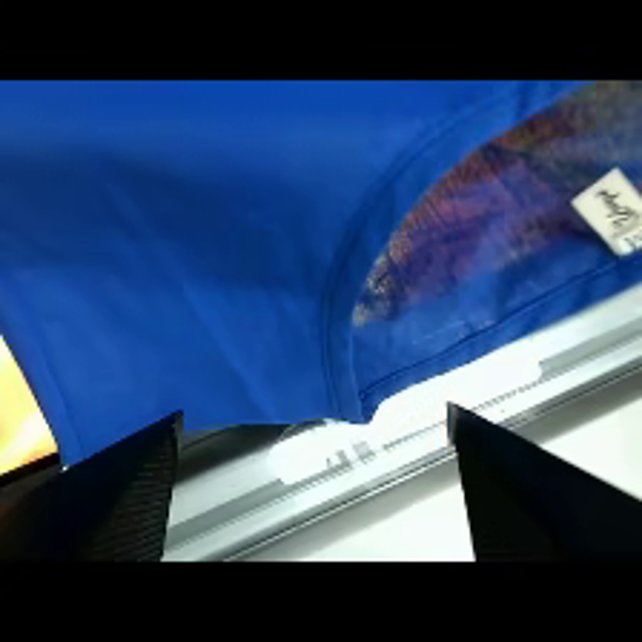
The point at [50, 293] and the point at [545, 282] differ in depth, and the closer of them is the point at [50, 293].
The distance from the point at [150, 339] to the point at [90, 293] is 25 millimeters.
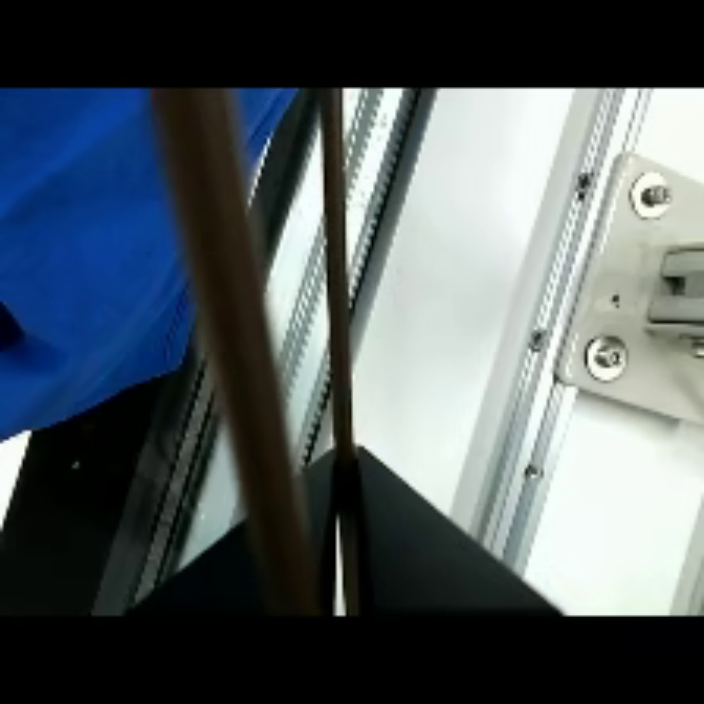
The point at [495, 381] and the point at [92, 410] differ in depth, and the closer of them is the point at [92, 410].
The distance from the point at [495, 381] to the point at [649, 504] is 99 millimeters.
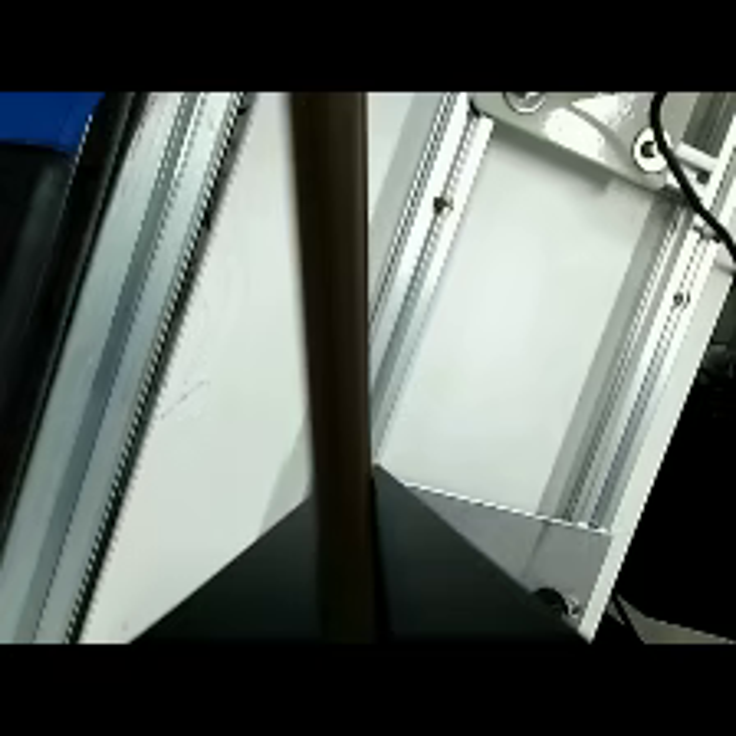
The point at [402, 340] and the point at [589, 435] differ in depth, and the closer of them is the point at [402, 340].
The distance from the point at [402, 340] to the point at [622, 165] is 120 millimeters.
